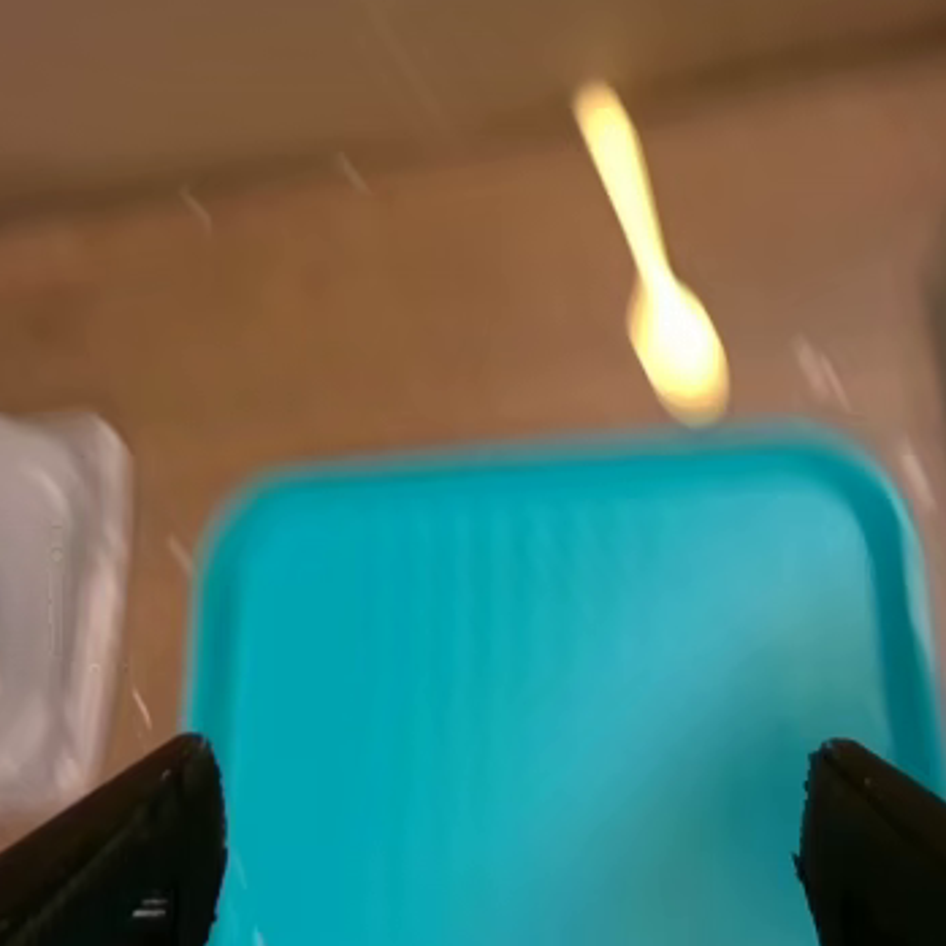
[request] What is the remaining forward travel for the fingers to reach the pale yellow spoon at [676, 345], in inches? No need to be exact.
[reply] 12 inches
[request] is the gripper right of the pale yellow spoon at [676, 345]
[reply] no
